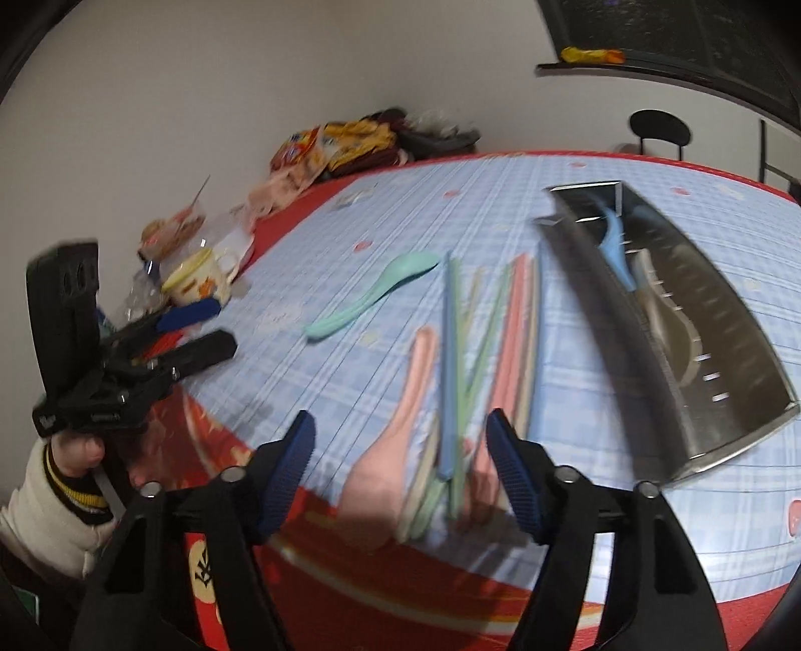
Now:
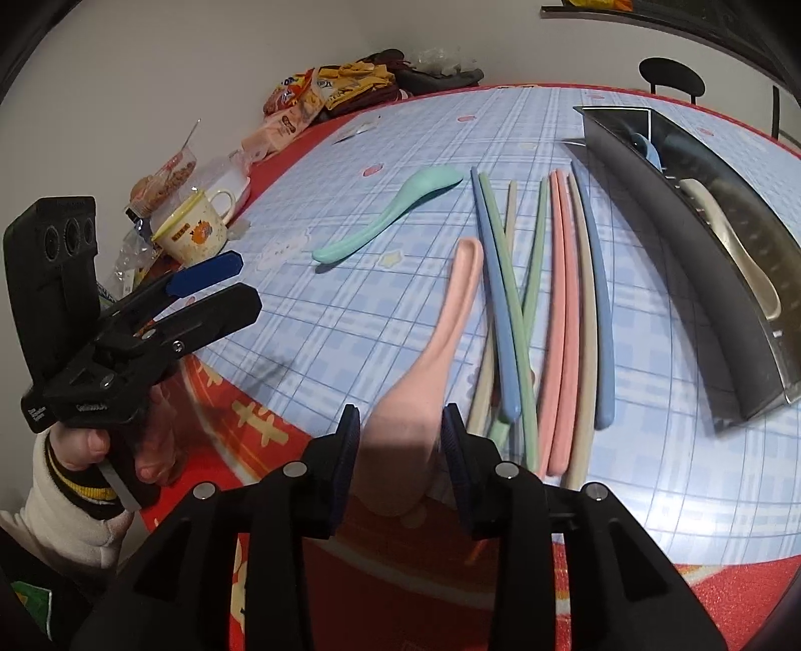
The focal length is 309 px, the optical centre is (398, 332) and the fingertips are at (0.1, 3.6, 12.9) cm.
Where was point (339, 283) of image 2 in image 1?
[325, 356]
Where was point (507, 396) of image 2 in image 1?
[444, 459]
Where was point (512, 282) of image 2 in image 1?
[461, 366]
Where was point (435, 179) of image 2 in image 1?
[413, 264]
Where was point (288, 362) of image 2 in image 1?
[280, 420]
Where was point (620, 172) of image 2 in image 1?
[581, 253]
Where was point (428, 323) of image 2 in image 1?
[393, 398]
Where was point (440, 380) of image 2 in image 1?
[401, 446]
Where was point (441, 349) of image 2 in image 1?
[403, 420]
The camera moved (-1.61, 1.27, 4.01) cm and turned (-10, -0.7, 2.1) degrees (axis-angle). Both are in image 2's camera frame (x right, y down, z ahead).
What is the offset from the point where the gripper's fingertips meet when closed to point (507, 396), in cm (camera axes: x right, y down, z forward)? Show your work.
In image 1: (444, 459)
Lens distortion: small
Without the rotation = (444, 459) rotated by (10, 0.7, -2.1) degrees = (449, 398)
Disparity in x = 449 - 507 = -58 px
Pixels from centre = 449 - 398 = 51 px
Depth = (focal length · move right - pixels from centre · move ahead) / disparity = (309 · (-1.61) - 51 · 4.01) / (-58) = (-497.49 - 204.51) / (-58) = -702 / (-58) = 12.1 cm
Right of the camera ≈ 4.6 cm
Down from the camera ≈ 2.7 cm
Offset = (right, down, depth) - fingertips = (4.6, 2.7, 12.1) - (0.1, 3.6, 12.9) = (4.5, -0.9, -0.8) cm
Between the fingers? maybe
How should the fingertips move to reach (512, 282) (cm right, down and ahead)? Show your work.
In image 1: (461, 366)
Lens distortion: too large to triangulate
Depth ≈ 14.8 cm
Right of the camera ≈ 5.8 cm
Down from the camera ≈ -2.6 cm
Offset = (right, down, depth) - fingertips = (5.8, -2.6, 14.8) - (0.1, 3.6, 12.9) = (5.7, -6.2, 1.9) cm
Between the fingers? no
